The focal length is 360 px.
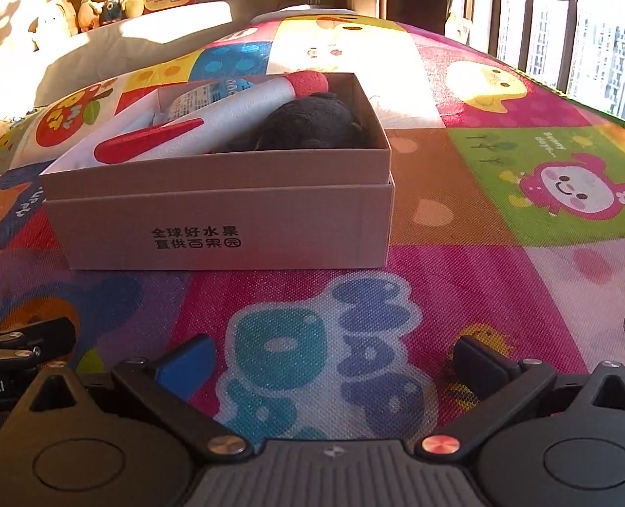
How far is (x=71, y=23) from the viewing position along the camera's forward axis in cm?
119.1

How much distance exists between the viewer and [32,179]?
0.334 meters

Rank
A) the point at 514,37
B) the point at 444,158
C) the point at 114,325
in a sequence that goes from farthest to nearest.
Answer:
the point at 514,37, the point at 444,158, the point at 114,325

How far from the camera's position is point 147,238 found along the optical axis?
0.182 meters

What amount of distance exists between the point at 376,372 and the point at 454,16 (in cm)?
157.7

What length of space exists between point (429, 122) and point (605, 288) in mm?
256

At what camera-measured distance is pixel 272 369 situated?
14.8cm

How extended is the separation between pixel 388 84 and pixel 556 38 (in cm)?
296.0

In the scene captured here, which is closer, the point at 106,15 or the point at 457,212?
the point at 457,212

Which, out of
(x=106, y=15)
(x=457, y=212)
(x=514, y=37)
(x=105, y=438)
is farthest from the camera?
(x=514, y=37)

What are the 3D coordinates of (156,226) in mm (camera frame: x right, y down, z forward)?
(-82, -14, 178)

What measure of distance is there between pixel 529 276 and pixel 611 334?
0.061 metres

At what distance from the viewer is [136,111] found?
26.6 cm

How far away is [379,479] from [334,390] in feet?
0.307

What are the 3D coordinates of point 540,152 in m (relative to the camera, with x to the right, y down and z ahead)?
(0.221, -0.099, 0.294)

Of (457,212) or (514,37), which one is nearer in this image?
(457,212)

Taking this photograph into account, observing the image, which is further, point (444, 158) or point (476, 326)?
point (444, 158)

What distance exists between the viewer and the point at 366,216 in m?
0.173

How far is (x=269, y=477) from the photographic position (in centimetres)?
4.9

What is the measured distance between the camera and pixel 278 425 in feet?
0.419

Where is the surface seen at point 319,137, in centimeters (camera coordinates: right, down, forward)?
(0.3, -6.1, 18.7)

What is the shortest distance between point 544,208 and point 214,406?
0.259 m

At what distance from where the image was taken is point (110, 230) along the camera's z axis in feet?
0.588
